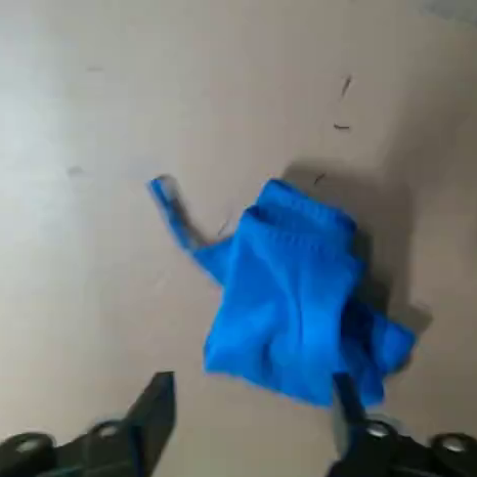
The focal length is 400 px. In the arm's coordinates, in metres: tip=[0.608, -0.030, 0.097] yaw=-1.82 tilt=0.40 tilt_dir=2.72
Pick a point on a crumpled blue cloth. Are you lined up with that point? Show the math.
Crumpled blue cloth: at (297, 302)
Going straight down, the gripper lands at: (268, 297)
Offset right in the image ≈ 0.015 m
Offset up in the image ≈ 0.002 m
Image right, in the arm's axes = (cos(yaw), sin(yaw)) = (cos(-1.82), sin(-1.82)) = (-0.247, -0.969)
Image up, in the arm's axes = (-sin(yaw), cos(yaw)) = (0.969, -0.247)
Move = offset right · image right + offset up · image up = 0.015 · (-0.247, -0.969) + 0.002 · (0.969, -0.247) = (-0.002, -0.015) m
New position = tip + move = (0.608, -0.030) + (-0.002, -0.015) = (0.606, -0.045) m
Distance to move = √((-0.002)² + (-0.015)²) = 0.015 m
Lined up (within 0.02 m)? 0.015 < 0.02, so yes
